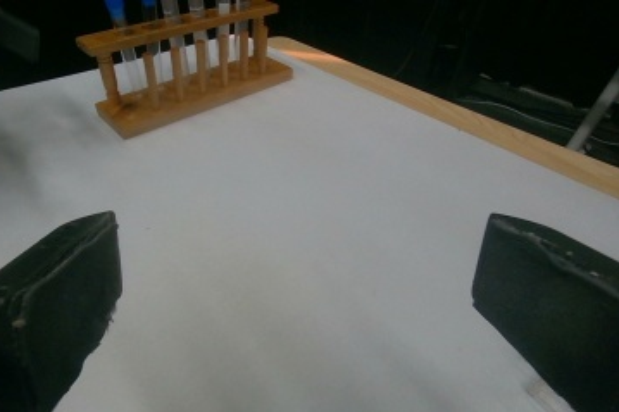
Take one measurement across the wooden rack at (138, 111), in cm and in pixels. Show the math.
Real size ~ 20.0 cm
Opposite edges: (104, 87), (266, 49)
Size in pixels = sqrt((266 - 104)**2 + (87 - 49)**2) = 166 px
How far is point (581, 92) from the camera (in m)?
1.730
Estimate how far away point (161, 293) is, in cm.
24.5
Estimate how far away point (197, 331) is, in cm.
22.5
